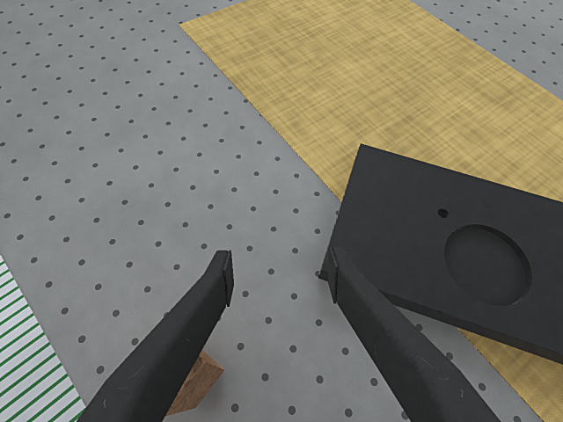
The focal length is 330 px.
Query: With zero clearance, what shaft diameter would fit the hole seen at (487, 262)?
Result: 2.0 inches
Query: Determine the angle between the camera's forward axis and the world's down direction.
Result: 29 deg
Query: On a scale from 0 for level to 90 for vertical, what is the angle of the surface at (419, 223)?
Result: 0 deg
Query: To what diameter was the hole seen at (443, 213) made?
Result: 0.3 inches
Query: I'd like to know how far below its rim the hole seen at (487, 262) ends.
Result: 0.2 inches
